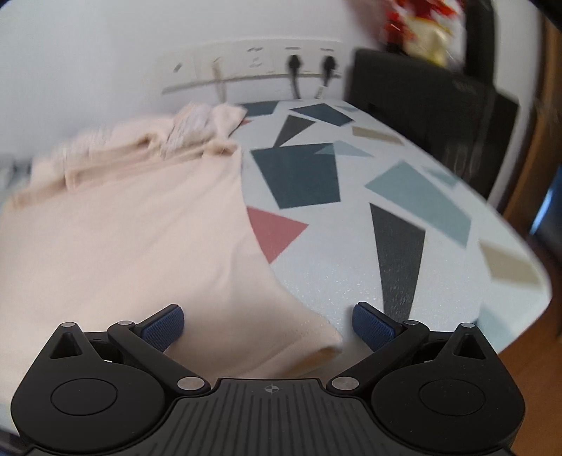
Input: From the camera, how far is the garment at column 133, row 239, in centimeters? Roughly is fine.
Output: 21 centimeters
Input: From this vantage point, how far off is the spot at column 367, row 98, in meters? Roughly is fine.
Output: 0.47 meters
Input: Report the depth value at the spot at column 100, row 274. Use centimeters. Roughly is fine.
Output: 18 centimeters
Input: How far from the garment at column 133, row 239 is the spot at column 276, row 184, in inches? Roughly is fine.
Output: 6 inches
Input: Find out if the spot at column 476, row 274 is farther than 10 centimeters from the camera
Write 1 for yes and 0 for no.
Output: 1
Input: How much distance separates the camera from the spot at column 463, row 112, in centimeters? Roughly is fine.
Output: 31 centimeters
